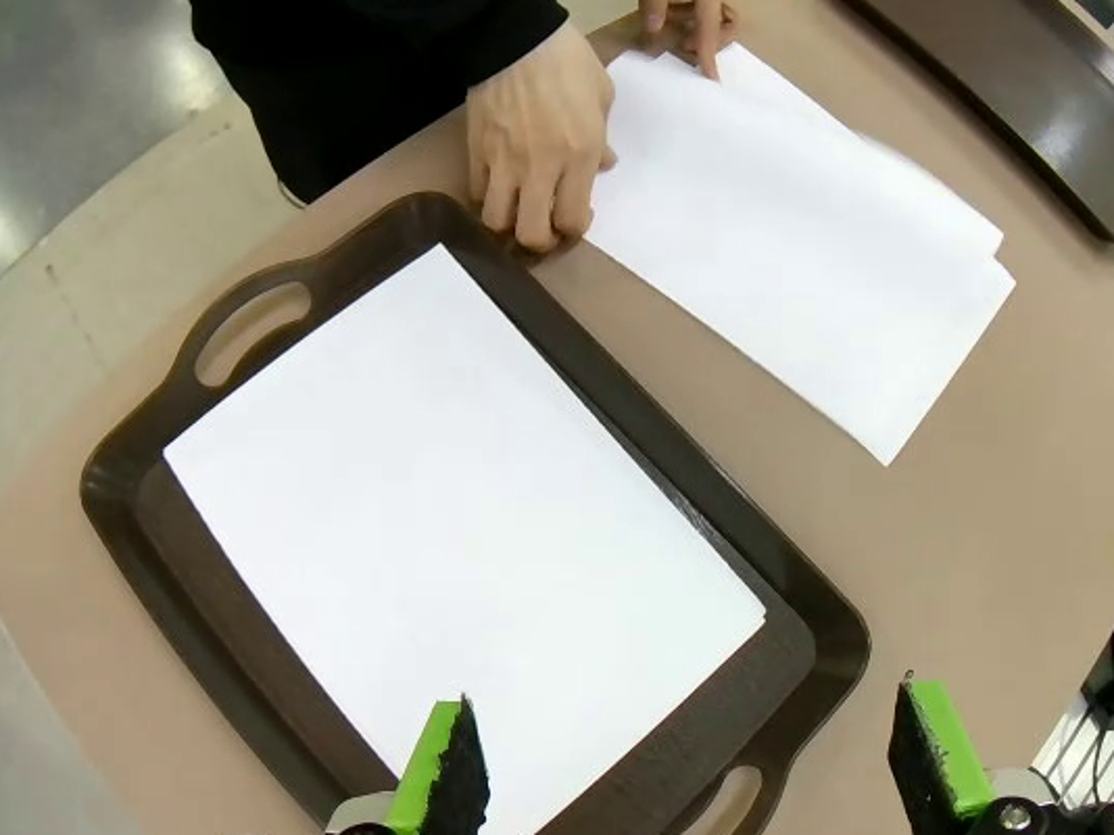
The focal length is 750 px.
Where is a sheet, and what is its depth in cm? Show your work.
Pixel: (443, 531)
Edge pixels: (314, 674), (596, 422)
Size in the image = sqrt((596 - 314)^2 + (674 - 422)^2) = 378 px
True size ≈ 21.4 cm
Distance from the camera = focal length * true size / size in the image = 750 * 21.4 / 378 = 42.5 cm
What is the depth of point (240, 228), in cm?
134.1
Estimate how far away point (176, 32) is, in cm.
140.6
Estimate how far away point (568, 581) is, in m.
0.410
